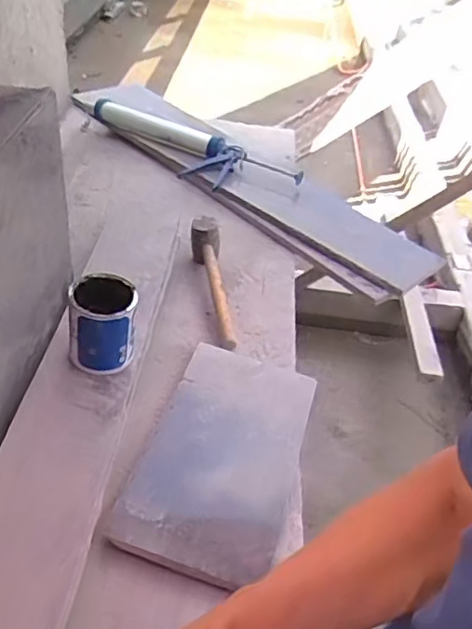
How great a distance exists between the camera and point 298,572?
0.42 meters

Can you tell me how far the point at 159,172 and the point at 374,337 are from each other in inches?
49.08

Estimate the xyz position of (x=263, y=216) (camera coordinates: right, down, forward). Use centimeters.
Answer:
(6.8, -24.8, 148.6)

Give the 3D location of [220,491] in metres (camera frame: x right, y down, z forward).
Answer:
(-0.024, 0.262, 0.845)

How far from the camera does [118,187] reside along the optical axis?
1.54m

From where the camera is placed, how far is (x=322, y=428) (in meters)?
2.03

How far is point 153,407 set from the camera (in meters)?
0.95

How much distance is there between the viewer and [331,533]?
43.0 centimetres

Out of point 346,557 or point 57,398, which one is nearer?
point 346,557

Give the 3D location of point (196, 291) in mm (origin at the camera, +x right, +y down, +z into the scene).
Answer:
(-85, -48, 1230)

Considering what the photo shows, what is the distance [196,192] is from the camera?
156.4 centimetres

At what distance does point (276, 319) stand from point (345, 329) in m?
1.35

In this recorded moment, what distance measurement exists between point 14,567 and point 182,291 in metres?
0.68

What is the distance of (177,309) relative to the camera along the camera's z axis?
1.18 meters

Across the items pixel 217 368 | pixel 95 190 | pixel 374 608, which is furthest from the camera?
pixel 95 190

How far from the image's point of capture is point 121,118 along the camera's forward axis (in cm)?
174.8

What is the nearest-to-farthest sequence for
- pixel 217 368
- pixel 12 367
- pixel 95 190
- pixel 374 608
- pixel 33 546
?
pixel 374 608, pixel 33 546, pixel 12 367, pixel 217 368, pixel 95 190

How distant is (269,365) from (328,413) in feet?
3.51

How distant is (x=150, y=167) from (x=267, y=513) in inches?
44.90

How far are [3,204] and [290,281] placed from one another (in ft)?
2.34

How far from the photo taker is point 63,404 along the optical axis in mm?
827

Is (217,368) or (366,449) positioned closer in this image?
(217,368)

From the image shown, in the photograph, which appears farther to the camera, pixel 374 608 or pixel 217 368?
pixel 217 368
